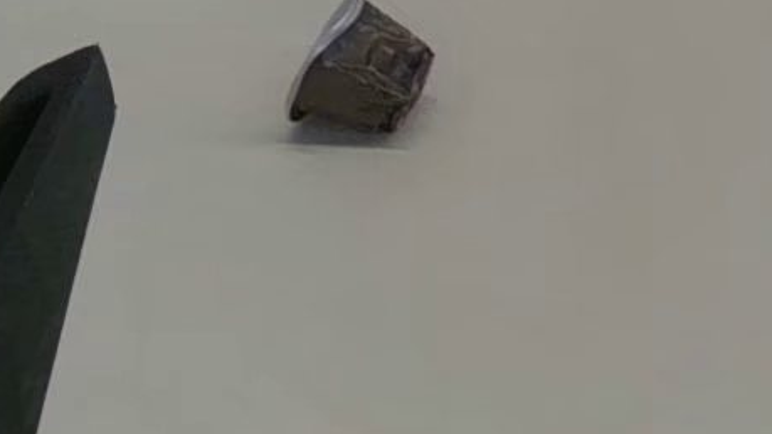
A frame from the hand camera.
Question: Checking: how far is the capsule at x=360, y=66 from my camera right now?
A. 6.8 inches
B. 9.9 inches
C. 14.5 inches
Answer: B

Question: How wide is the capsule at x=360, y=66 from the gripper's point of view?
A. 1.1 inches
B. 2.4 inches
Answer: A

